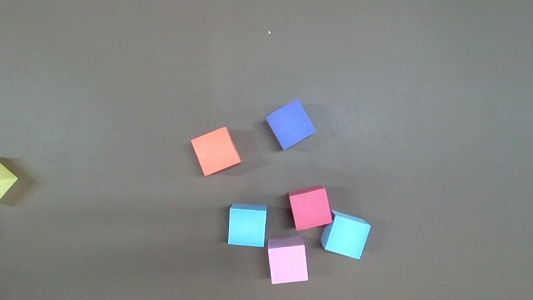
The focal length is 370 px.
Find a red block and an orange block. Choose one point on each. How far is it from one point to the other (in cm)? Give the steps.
Red block: at (310, 202), depth ~ 59.5 cm
Orange block: at (217, 154), depth ~ 58.3 cm
Offset across the image ~ 16.7 cm
Depth offset = 59.5 - 58.3 = 1.2 cm
Straight-line distance = sqrt(offset across the image**2 + depth offset**2) = sqrt(16.7**2 + 1.2**2) = 16.7 cm
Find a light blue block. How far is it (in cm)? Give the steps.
Pixel: (345, 234)
Opposite edges: (339, 254), (351, 216)
Span in the image = sqrt((351 - 339)**2 + (254 - 216)**2) = 40 px
Actual span ~ 6.5 cm
Depth = focal length * actual span / span in the image = 370 * 6.5 / 40 = 60.1 cm
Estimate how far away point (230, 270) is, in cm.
66.4
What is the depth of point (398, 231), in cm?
65.3
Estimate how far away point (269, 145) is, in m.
0.645
